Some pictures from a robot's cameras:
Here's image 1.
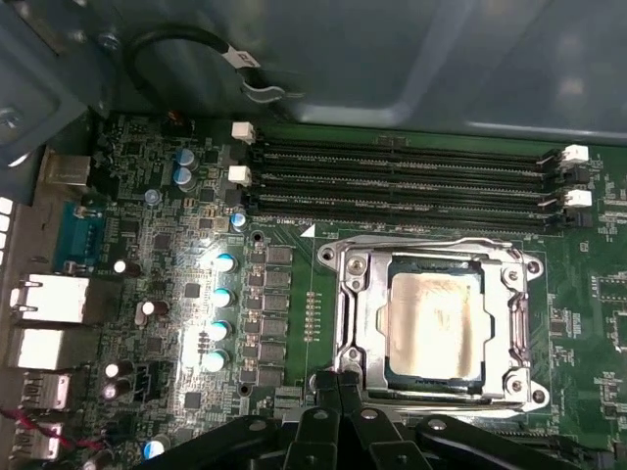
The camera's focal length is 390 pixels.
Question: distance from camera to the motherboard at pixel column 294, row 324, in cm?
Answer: 16.9

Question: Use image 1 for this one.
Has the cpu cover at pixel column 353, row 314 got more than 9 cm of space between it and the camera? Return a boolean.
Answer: True

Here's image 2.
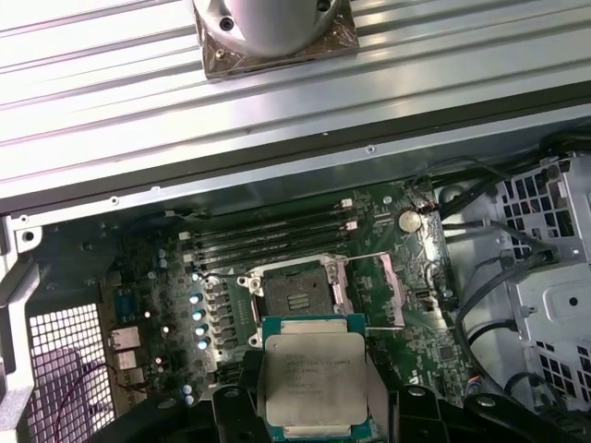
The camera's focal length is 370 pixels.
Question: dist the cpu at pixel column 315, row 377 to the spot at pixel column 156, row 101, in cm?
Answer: 33.0

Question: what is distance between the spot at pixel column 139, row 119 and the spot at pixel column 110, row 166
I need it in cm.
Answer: 5.7

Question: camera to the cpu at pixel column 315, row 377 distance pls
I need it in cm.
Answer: 15.4

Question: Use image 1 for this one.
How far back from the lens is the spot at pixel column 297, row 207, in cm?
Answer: 17.6

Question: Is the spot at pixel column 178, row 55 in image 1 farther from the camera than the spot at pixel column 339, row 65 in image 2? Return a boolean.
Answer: False

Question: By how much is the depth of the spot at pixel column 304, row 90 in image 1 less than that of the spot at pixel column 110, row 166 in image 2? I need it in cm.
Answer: 20.1

